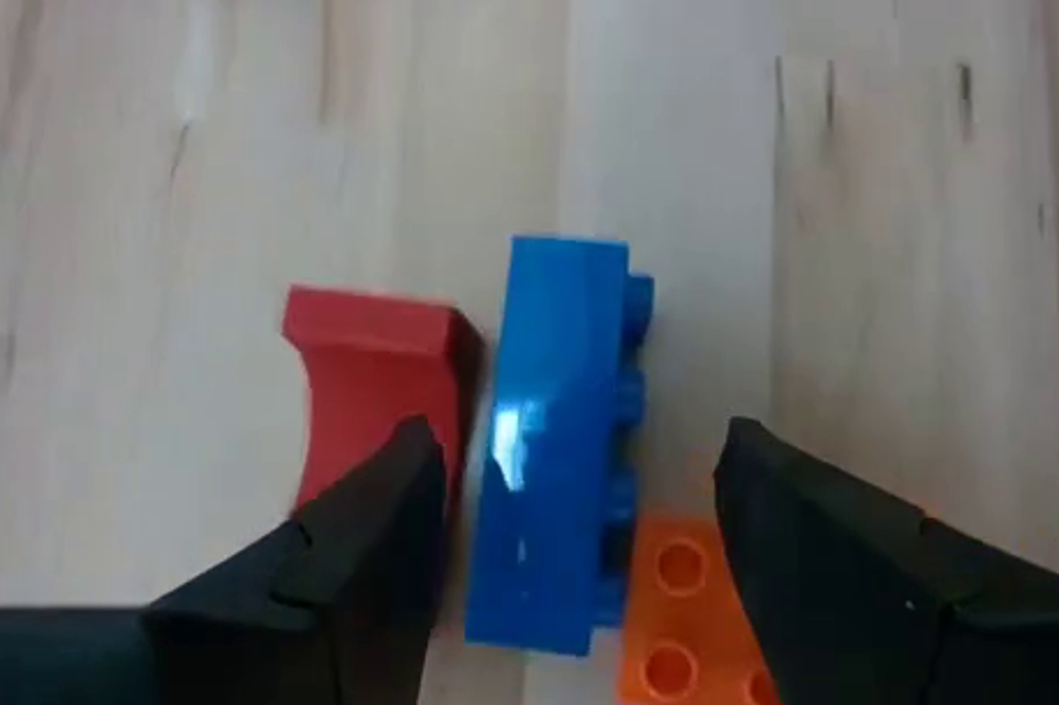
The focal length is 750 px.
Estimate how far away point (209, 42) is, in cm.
17.1
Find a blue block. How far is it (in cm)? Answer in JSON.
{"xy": [544, 592], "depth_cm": 11.1}
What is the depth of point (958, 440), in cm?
13.9
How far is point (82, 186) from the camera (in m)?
0.168
